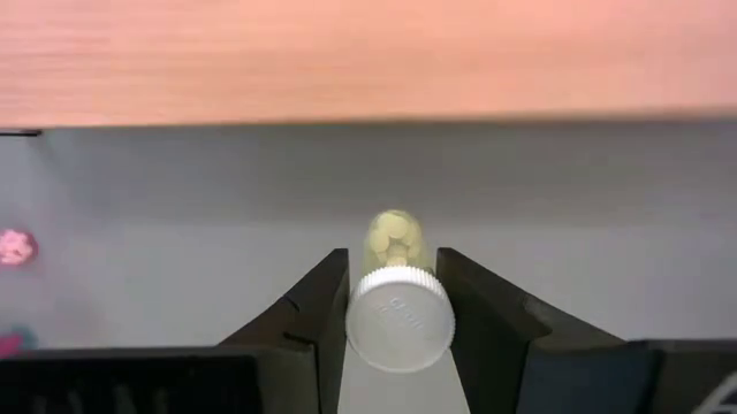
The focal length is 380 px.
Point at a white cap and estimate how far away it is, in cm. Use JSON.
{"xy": [400, 320], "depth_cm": 8.7}
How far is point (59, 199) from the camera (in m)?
0.220
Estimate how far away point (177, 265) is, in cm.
21.9
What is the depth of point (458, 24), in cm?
14.4
